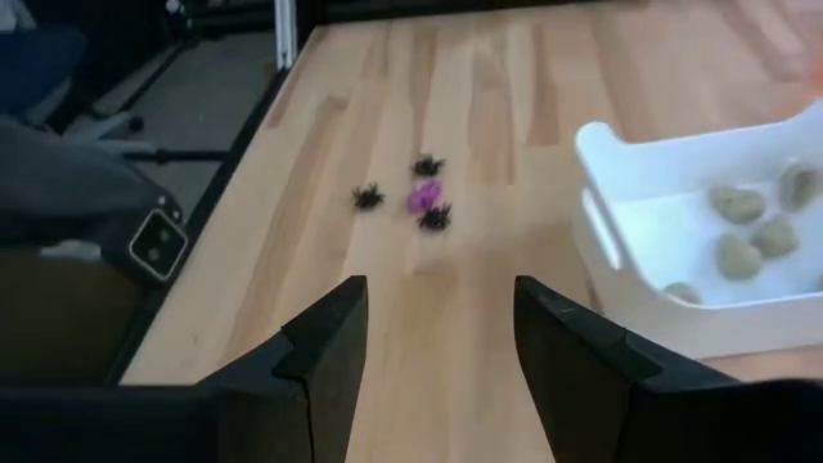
The TCP must translate sideways to align with the tiny black spider at (369, 197), by 1.8 inches left.
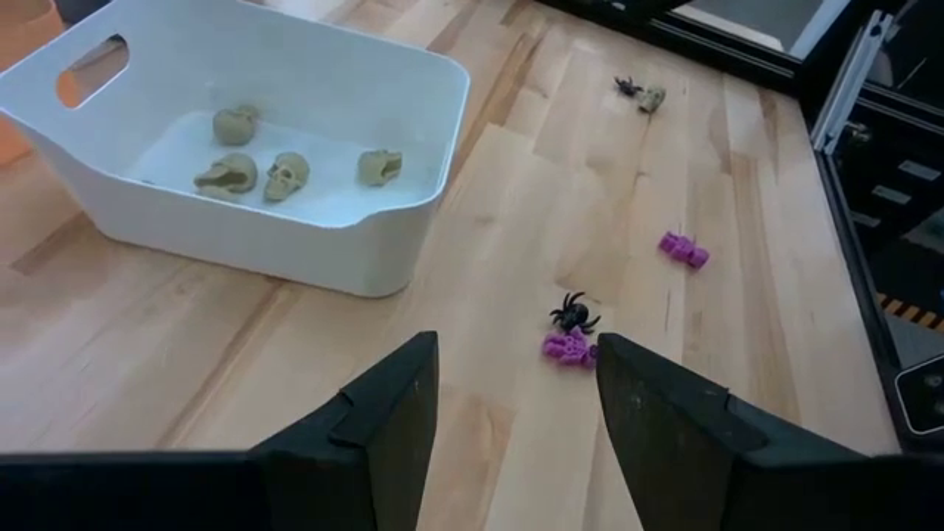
The TCP must translate sideways to align with the purple toy at (565, 344), by 1.5 inches right.
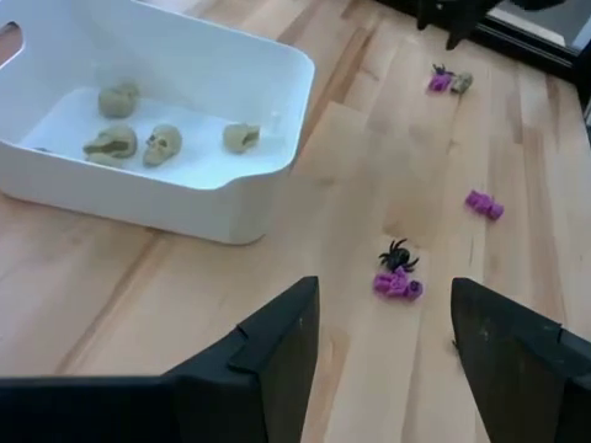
The TCP must translate sideways to align with the tiny black toy spider at (394, 257), by 0.9 inches right.
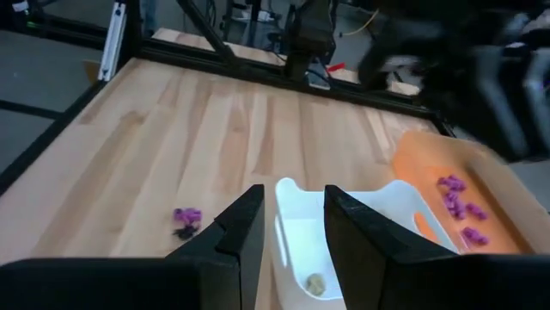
The TCP must translate sideways to align with the white tray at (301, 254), by 0.9 inches right.
